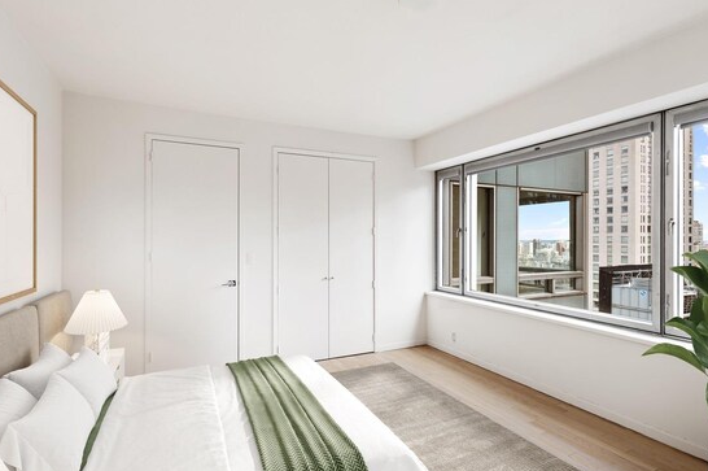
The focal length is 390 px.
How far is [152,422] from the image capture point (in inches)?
69.8

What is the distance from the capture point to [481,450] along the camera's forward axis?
2545 mm

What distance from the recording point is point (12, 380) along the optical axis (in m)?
1.68

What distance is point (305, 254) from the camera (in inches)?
168

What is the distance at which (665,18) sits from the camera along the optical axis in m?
2.29

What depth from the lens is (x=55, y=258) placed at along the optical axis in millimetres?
3000

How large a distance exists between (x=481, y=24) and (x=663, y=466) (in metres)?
2.84

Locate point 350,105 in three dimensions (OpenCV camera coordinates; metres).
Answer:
(-0.03, -1.20, 3.66)

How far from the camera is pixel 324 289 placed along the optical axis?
4.39m

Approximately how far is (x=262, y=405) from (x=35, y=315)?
1.46 metres

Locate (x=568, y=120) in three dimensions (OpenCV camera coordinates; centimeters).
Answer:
(164, -88, 308)

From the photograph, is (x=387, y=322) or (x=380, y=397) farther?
(x=387, y=322)

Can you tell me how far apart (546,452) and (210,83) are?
3.58 metres

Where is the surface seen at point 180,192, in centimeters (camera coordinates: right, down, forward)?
(-165, -40, 368)

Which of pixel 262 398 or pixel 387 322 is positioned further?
pixel 387 322

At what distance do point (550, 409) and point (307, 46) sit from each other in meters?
3.28

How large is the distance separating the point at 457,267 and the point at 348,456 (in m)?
3.70

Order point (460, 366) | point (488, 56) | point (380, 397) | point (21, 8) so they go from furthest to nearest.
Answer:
point (460, 366)
point (380, 397)
point (488, 56)
point (21, 8)

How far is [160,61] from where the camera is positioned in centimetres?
272

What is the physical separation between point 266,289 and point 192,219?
1016 millimetres

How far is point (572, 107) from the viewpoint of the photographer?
3043 millimetres

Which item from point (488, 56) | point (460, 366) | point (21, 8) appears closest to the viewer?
point (21, 8)

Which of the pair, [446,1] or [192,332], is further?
[192,332]
